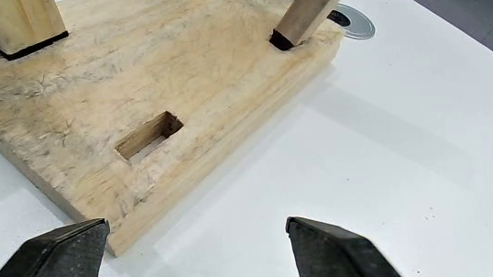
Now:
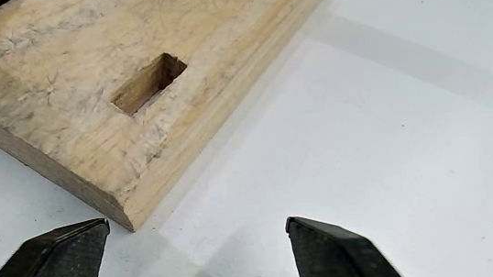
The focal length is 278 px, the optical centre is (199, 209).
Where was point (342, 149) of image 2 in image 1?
[298, 187]
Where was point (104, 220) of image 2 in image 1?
on the gripper
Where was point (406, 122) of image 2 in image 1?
[361, 166]
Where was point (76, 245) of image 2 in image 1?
on the gripper
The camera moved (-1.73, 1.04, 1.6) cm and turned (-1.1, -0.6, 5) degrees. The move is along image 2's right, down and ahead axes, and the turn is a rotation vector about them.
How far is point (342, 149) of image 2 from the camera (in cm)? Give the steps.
Same point in image 1: (298, 187)
Lens distortion: small
With the camera's turn undone = (298, 187) rotated by (1.1, 0.6, -5) degrees = (299, 173)
Disparity in x = 299 - 342 = -43 px
Pixels from centre = 299 - 199 = 100 px
Depth = (focal length * move right - pixels from centre * move ahead) / disparity = (278 * (-1.73) - 100 * 1.6) / (-43) = (-480.94 - 160) / (-43) = -640.94 / (-43) = 14.9 cm
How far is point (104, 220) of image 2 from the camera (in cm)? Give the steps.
Same point in image 1: it moves with the camera, so can't triangulate
Estimated depth: about 9.4 cm
